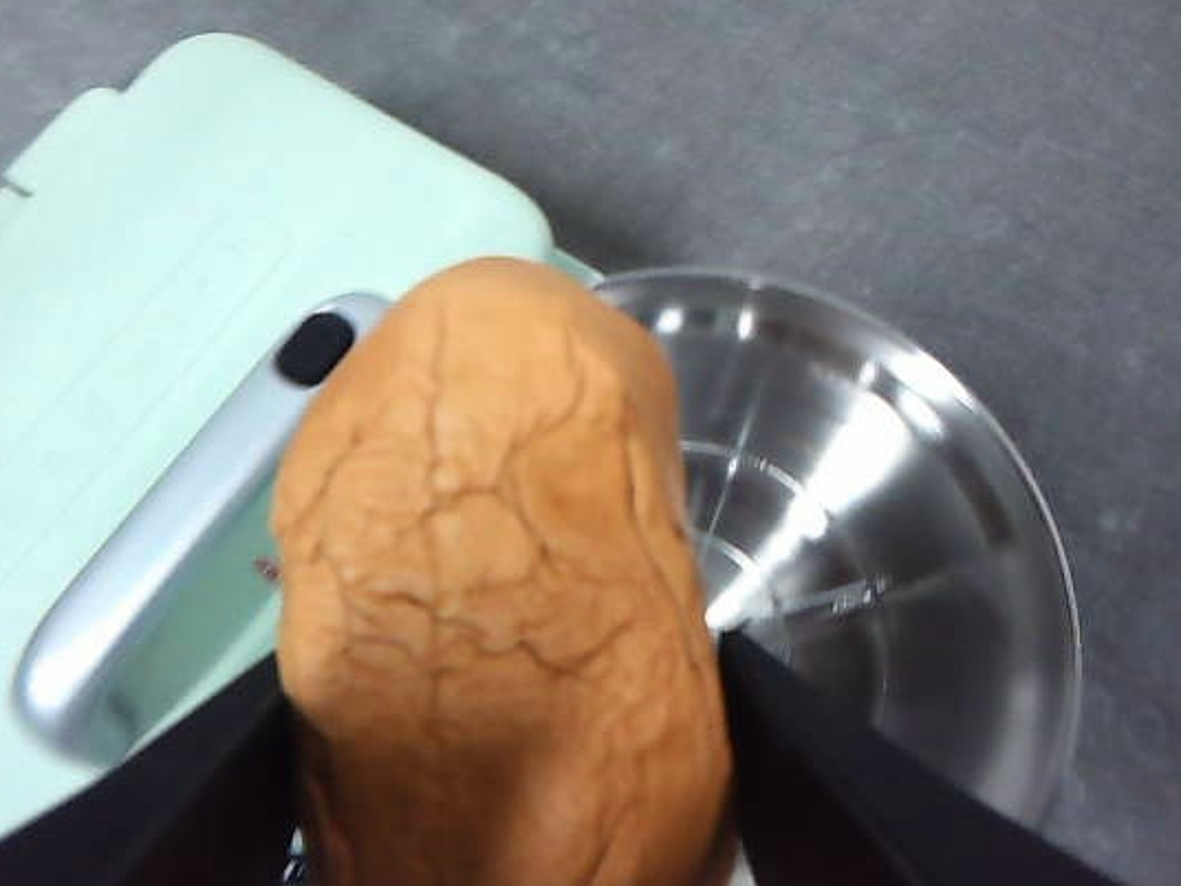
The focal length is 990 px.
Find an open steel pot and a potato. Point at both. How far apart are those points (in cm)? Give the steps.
Open steel pot: at (882, 534), depth ~ 24.6 cm
Potato: at (499, 622), depth ~ 10.2 cm
Offset across the image ~ 9.3 cm
Depth offset = 24.6 - 10.2 = 14.4 cm
Distance = sqrt(offset across the image**2 + depth offset**2) = sqrt(9.3**2 + 14.4**2) = 17.1 cm
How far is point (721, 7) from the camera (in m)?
0.44
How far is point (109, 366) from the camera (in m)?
0.30
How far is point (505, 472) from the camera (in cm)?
10.6
